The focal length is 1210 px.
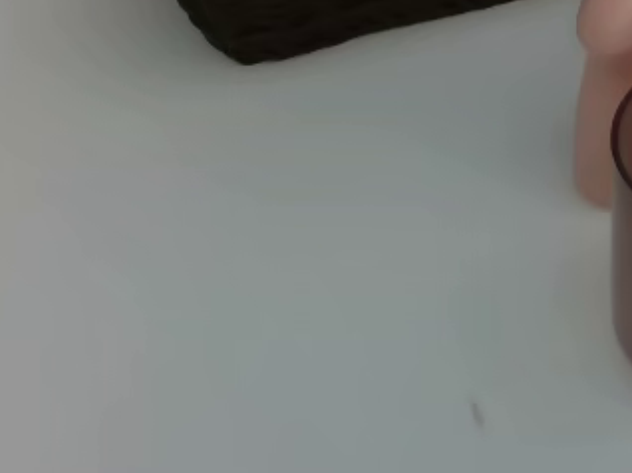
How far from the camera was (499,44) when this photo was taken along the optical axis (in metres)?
0.50

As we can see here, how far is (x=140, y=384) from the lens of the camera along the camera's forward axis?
0.42m

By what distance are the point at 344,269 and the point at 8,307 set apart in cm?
12.2

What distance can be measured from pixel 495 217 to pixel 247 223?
0.09 m

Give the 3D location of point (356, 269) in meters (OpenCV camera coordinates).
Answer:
(0.015, 0.012, 0.442)

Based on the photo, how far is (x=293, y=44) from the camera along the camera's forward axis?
0.51m

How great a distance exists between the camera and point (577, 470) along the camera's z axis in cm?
38.0

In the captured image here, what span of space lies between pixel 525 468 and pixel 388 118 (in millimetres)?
164

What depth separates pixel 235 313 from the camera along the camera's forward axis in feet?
1.43

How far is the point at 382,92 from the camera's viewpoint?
495mm

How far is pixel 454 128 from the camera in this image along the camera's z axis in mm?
478

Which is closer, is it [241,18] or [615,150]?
[615,150]

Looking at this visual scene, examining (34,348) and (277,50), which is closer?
(34,348)

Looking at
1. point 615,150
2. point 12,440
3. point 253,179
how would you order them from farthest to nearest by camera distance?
point 253,179 > point 12,440 > point 615,150

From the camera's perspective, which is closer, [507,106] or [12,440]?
[12,440]

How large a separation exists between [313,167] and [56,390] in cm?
12.9

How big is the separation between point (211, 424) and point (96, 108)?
162 mm

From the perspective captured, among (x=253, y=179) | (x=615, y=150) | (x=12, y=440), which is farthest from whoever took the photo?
(x=253, y=179)

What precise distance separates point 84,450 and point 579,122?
0.676 feet

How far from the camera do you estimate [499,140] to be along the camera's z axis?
18.57 inches

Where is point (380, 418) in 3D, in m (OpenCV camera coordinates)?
(0.021, 0.061, 0.401)

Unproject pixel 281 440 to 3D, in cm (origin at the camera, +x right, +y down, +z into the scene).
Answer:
(-1.2, 6.8, 40.2)

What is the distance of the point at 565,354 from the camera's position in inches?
16.06
